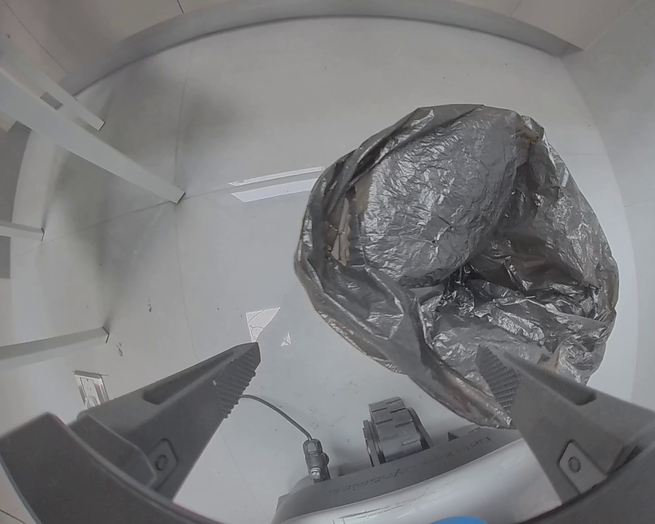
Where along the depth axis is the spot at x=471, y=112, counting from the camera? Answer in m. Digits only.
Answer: 0.132
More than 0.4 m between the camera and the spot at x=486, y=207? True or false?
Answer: false
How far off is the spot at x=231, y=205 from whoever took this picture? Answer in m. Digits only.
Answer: 0.390
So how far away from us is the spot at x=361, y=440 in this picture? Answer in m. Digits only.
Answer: 0.369
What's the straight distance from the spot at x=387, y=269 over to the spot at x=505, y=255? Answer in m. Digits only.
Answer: 0.188
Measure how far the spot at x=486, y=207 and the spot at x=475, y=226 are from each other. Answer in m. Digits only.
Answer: 0.019
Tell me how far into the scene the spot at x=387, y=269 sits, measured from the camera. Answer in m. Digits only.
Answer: 0.127
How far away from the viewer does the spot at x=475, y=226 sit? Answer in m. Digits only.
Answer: 0.143
